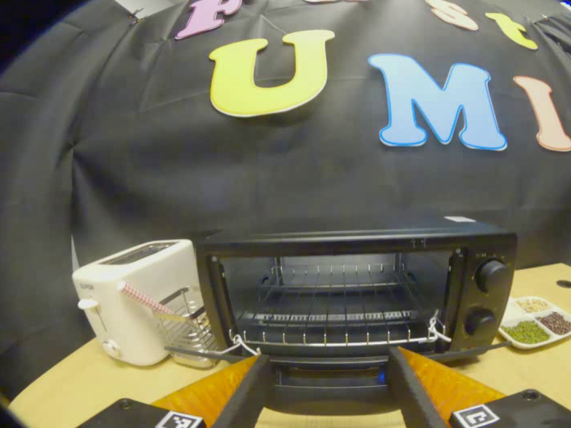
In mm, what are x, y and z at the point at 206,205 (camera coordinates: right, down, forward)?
(-196, -27, 619)

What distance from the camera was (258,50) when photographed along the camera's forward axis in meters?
0.584

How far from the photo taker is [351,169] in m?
0.556

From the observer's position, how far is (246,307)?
347mm

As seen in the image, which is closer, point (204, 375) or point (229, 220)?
point (204, 375)

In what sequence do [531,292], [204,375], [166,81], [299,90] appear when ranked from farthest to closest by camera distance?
[166,81] → [299,90] → [531,292] → [204,375]

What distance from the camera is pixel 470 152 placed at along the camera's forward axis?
497mm

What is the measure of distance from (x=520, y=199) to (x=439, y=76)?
430 millimetres

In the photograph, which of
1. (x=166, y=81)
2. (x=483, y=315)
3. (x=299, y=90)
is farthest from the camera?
(x=166, y=81)

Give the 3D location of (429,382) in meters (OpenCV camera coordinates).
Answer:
(0.064, 0.087, 0.080)

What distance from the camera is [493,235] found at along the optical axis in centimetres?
19.1

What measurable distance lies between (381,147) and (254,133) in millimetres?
295

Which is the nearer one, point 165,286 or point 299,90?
point 165,286

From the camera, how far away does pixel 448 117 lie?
0.505 metres

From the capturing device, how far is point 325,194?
0.569 meters

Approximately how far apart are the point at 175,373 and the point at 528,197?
895mm

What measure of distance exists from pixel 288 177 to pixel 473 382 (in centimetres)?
54.9

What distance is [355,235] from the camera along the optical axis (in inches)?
9.32

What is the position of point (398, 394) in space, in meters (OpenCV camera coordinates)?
(0.054, 0.103, 0.091)

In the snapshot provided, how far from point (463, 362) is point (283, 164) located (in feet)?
1.808

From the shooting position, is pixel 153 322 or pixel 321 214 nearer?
pixel 153 322

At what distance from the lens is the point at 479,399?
53 millimetres

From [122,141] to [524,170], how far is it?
3.725 feet
